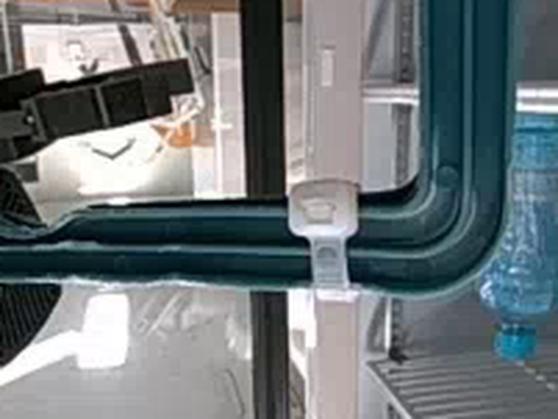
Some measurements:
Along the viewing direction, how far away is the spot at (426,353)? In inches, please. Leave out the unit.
26.1

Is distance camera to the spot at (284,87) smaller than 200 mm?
nope

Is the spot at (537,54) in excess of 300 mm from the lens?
yep

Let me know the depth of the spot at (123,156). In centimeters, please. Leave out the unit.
66.8

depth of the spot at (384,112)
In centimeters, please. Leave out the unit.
59.7

